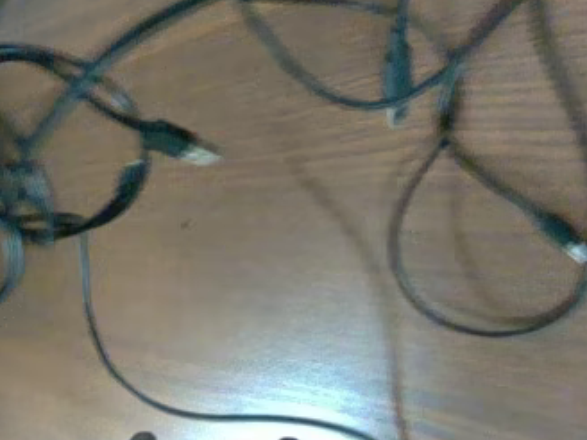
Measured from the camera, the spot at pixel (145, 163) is 17.5 in away.
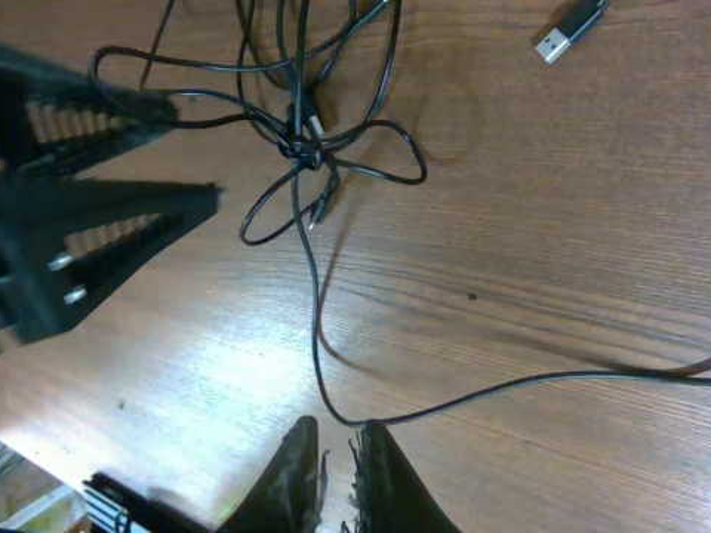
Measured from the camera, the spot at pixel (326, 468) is 15.8 in away.
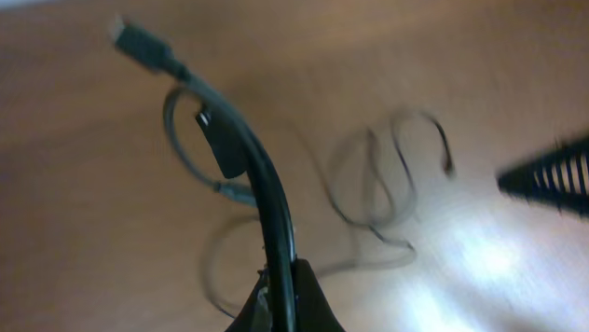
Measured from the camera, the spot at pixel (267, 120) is 14.3 in away.
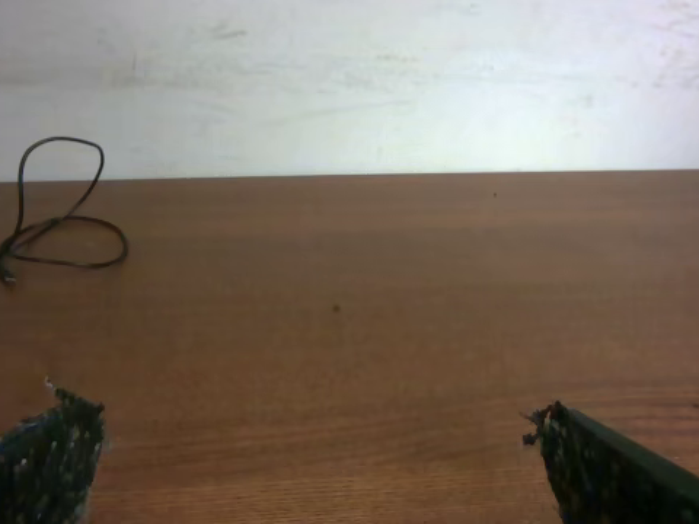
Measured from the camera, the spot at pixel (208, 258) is 17.4 in away.
